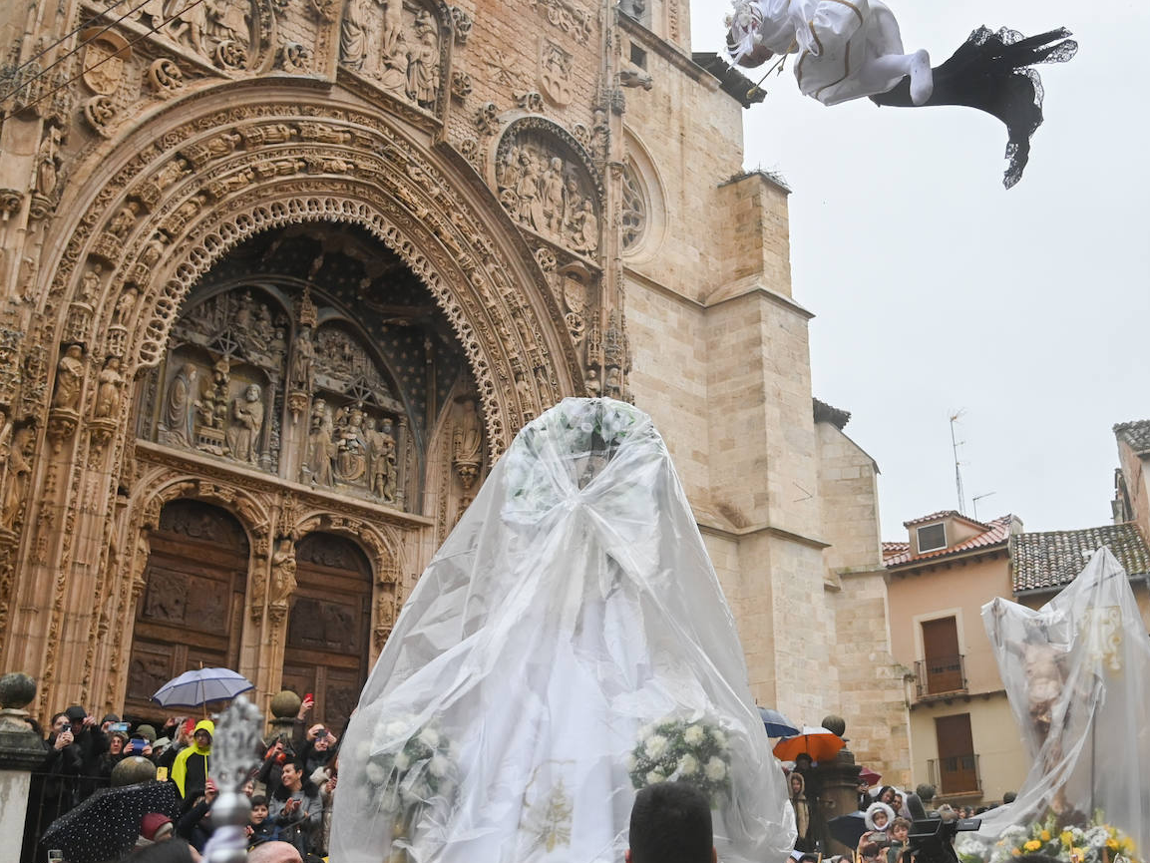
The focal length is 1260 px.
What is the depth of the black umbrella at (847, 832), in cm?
925.8
